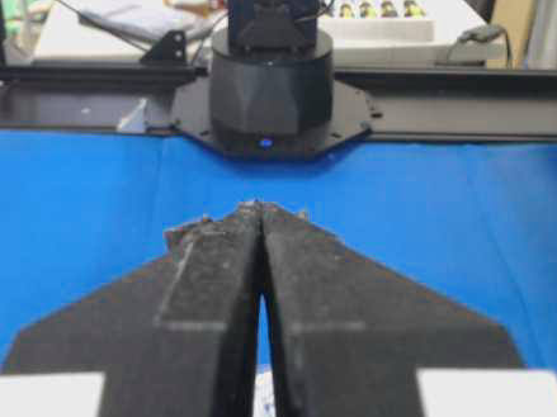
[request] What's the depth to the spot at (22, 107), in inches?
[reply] The depth of the spot at (22, 107) is 33 inches.
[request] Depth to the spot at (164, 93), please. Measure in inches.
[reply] The range from the camera to the spot at (164, 93) is 35 inches.
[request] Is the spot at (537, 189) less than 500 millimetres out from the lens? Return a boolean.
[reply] false
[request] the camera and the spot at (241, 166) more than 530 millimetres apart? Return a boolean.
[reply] true
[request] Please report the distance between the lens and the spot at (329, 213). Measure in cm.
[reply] Looking through the camera, the spot at (329, 213) is about 67 centimetres away.
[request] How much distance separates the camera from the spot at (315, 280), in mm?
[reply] From the lens, the spot at (315, 280) is about 101 millimetres away.
